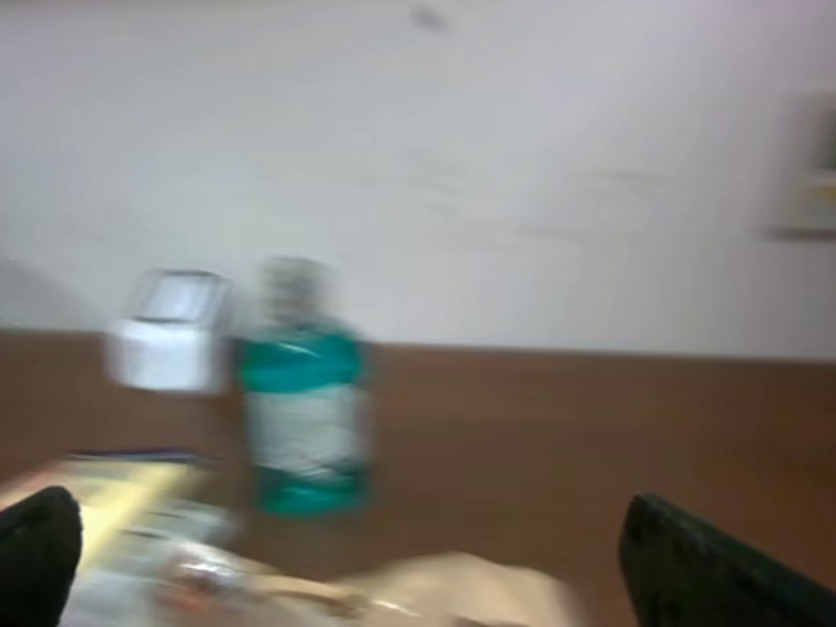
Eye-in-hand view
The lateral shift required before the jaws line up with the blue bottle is 2.8 cm to the left.
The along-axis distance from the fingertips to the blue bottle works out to 23.3 cm.
